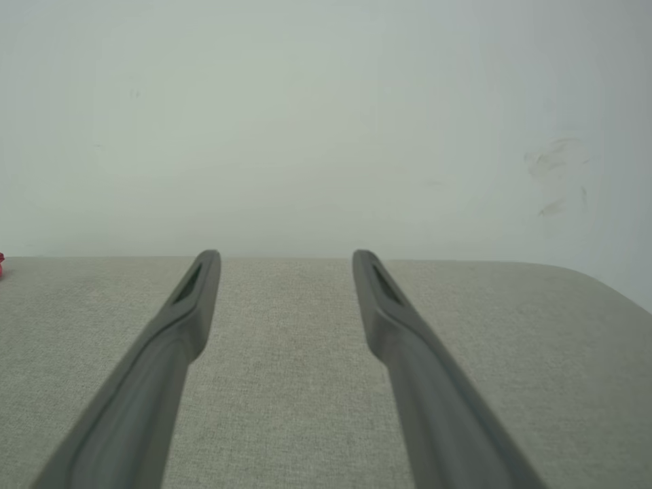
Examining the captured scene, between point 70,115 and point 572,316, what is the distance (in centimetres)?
85.4

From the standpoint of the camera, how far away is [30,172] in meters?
0.628

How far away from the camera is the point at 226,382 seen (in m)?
0.265

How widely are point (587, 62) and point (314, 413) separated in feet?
2.166

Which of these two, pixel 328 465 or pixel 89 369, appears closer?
pixel 328 465

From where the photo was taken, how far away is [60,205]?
65.6cm

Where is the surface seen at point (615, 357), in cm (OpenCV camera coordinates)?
(25.6, 10.1, 31.8)

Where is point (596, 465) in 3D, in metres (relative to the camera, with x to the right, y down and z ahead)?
(0.173, 0.142, 0.225)

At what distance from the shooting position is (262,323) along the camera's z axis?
33.4cm

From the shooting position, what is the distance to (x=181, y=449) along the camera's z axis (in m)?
0.214

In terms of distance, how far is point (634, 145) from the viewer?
596mm

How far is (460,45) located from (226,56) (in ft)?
1.250

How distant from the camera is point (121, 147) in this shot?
605mm

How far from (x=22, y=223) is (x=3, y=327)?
0.530 m

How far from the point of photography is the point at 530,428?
0.246 metres

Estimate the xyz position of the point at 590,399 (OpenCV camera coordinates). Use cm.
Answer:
(20.2, 11.9, 27.3)

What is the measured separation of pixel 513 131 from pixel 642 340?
376 millimetres

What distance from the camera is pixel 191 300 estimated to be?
0.265ft

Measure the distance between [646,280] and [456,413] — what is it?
85.7 cm

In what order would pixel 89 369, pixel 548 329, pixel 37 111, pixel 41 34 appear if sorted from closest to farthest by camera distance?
1. pixel 89 369
2. pixel 548 329
3. pixel 41 34
4. pixel 37 111

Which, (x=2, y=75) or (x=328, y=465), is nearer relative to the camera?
(x=328, y=465)

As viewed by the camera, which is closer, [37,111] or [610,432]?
[610,432]

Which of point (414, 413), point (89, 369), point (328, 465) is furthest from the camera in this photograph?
point (89, 369)
